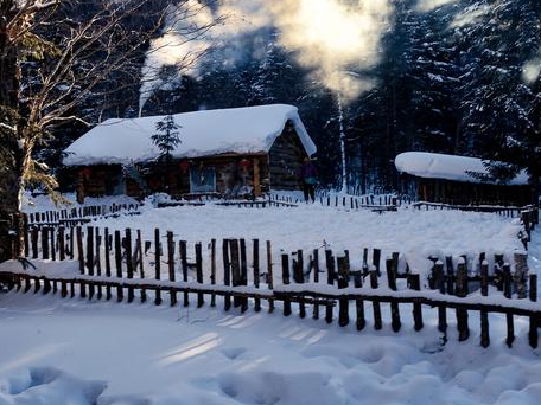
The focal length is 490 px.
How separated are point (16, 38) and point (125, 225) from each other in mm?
8791

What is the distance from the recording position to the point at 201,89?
4691 cm

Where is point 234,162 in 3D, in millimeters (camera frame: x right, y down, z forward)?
(-1965, -2160, 26710)

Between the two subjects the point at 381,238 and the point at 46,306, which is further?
the point at 381,238

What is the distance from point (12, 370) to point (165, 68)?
5.21 meters

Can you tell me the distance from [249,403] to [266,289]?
2.09 m

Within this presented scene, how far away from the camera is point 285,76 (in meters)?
43.3

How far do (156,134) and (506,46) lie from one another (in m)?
18.9

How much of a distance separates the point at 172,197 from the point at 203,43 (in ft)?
55.3

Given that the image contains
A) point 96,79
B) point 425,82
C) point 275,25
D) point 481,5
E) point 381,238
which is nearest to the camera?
point 96,79

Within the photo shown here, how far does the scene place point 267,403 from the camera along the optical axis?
364 centimetres

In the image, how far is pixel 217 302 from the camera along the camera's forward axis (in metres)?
6.33

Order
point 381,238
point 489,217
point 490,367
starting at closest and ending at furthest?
point 490,367 < point 381,238 < point 489,217

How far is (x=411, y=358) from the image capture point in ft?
14.0

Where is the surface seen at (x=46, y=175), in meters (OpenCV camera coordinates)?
(-3.87, -0.46, 8.56)

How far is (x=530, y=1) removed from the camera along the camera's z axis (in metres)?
22.8

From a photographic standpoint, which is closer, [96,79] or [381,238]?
[96,79]

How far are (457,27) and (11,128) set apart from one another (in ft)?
115

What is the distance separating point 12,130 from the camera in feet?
18.7

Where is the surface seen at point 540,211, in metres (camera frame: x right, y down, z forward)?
(11.02, 0.37, 19.67)

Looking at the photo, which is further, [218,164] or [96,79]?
[218,164]

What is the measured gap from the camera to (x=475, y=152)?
3024cm

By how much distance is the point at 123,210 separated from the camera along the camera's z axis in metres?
20.1
